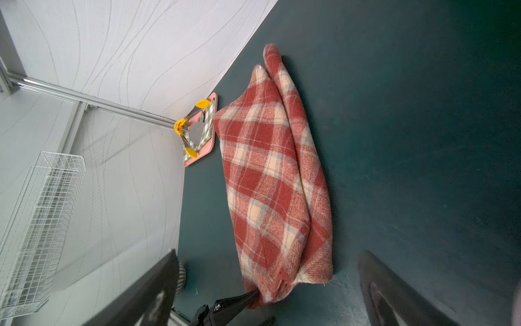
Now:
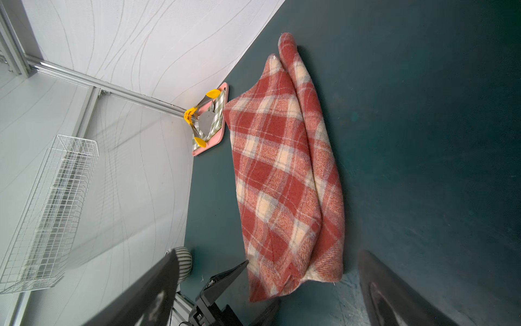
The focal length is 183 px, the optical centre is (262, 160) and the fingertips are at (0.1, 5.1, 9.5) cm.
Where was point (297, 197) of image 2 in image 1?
[287, 202]
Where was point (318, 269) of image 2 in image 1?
[308, 271]
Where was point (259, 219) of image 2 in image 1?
[251, 226]
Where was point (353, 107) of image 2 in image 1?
[335, 112]
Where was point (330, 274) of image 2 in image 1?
[320, 275]
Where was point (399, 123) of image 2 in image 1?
[377, 125]
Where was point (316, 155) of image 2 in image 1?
[302, 159]
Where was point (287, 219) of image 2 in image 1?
[278, 224]
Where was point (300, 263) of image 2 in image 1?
[290, 267]
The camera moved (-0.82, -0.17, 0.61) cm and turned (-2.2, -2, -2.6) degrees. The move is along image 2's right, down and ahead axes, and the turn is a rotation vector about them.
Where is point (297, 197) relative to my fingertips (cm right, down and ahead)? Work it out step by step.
In image 1: (287, 202)
Lens distortion: small
Corrected for the turn = (287, 202) rotated by (2.2, 2, 2.6) degrees = (292, 196)
Shift in x = 292 - 297 = -5 px, too small to triangulate
Depth by eye: about 28.0 cm
Right of the camera: about 5.5 cm
Down from the camera: about 5.2 cm
Offset = (right, down, depth) - fingertips = (5.5, 5.2, 28.0) - (0.1, 5.1, 9.5) = (5.4, 0.1, 18.5) cm
Between the fingers? no
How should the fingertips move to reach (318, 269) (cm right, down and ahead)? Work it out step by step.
In image 1: (308, 271)
Lens distortion: small
Corrected for the turn = (308, 271) rotated by (2.2, 2, 2.6) degrees = (309, 265)
Shift in x = 309 - 318 = -9 px, too small to triangulate
Depth by eye: about 22.8 cm
Right of the camera: about 7.1 cm
Down from the camera: about 12.6 cm
Offset = (right, down, depth) - fingertips = (7.1, 12.6, 22.8) - (0.1, 5.1, 9.5) = (7.0, 7.5, 13.3) cm
Between the fingers? no
